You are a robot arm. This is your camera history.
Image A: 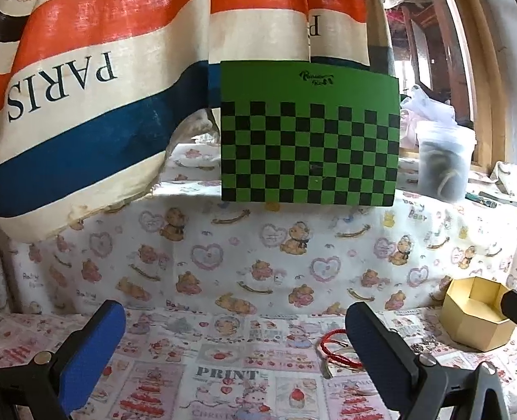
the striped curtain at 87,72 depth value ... 18.8 centimetres
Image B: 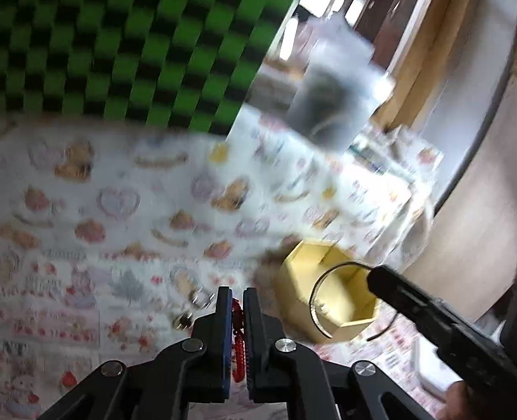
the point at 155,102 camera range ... 13.1 centimetres
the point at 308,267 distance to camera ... 33.1 centimetres
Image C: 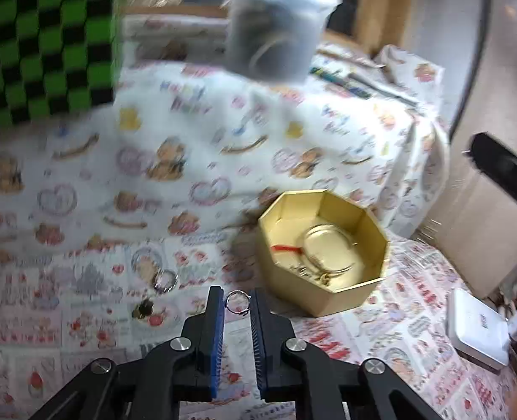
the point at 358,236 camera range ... 27.3 centimetres
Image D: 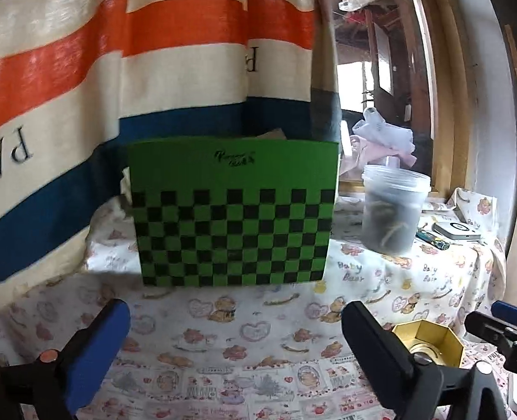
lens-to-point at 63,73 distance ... 17.6 centimetres
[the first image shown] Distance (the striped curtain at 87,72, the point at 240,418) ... 33.4 centimetres
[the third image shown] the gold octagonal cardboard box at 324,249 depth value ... 26.0 centimetres
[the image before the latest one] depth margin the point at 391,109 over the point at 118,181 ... 6.7 centimetres
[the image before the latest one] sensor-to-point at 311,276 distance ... 23.2 centimetres
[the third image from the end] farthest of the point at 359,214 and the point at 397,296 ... the point at 359,214
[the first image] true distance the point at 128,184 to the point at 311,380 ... 26.8 centimetres
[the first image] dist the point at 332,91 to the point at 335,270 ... 19.0 centimetres
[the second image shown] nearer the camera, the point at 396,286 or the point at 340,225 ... the point at 396,286
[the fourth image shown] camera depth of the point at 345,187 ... 42.2 centimetres
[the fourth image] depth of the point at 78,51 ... 17.9 centimetres
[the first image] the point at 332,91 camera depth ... 21.2 centimetres
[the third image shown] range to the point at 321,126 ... 21.7 centimetres
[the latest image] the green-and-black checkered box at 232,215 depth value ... 21.2 centimetres
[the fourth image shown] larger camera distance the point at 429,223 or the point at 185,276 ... the point at 429,223
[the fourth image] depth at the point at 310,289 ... 27.1 centimetres
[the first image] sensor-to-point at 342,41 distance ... 29.5 centimetres
